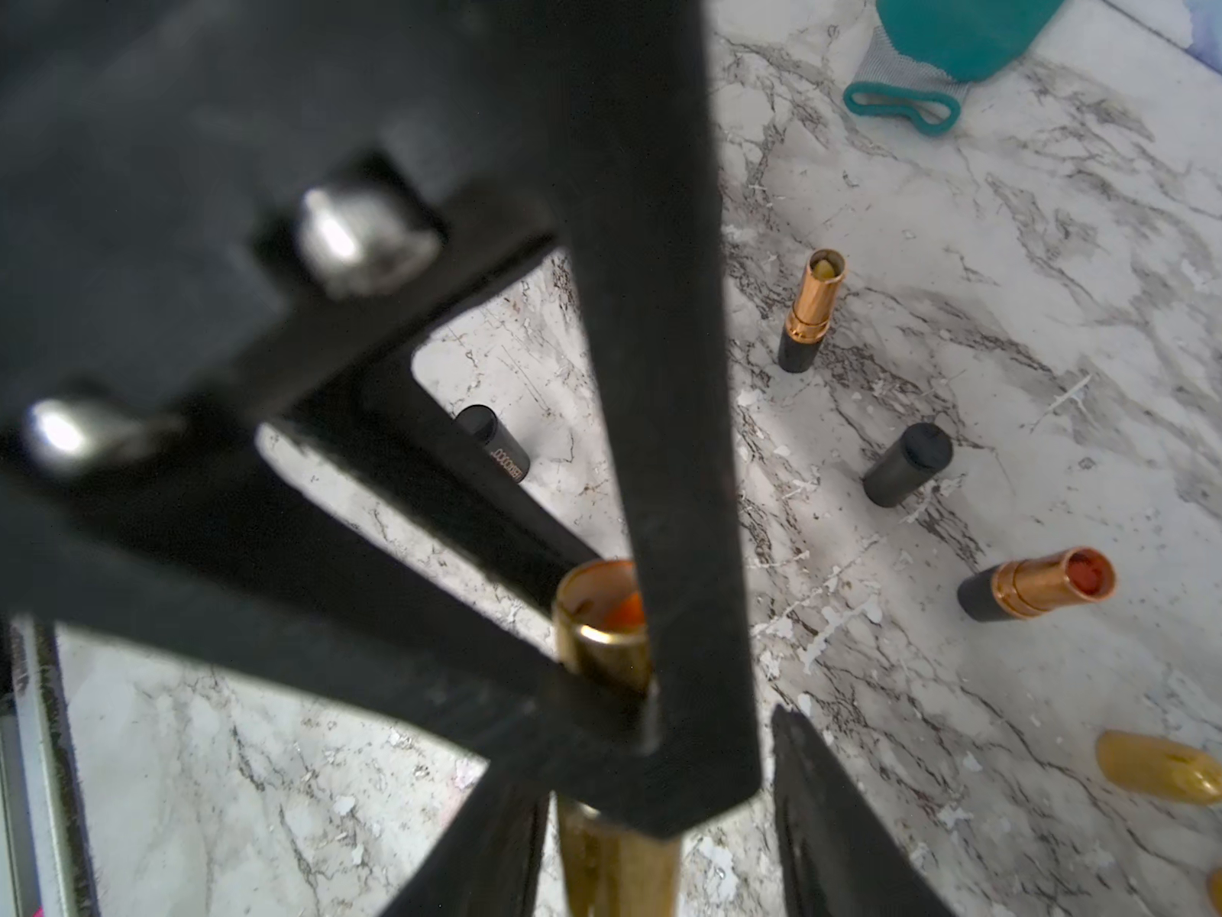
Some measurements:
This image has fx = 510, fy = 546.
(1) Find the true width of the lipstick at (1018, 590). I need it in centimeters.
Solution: 1.9 centimeters
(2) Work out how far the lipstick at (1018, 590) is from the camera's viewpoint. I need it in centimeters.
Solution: 18.4 centimeters
